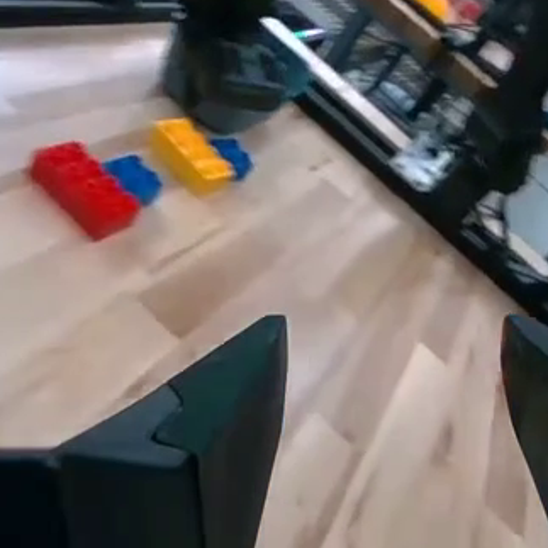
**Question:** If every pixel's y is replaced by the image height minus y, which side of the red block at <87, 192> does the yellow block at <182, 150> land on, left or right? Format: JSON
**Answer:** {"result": "right"}

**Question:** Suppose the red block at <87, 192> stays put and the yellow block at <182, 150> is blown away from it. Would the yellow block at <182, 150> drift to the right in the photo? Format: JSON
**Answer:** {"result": "yes"}

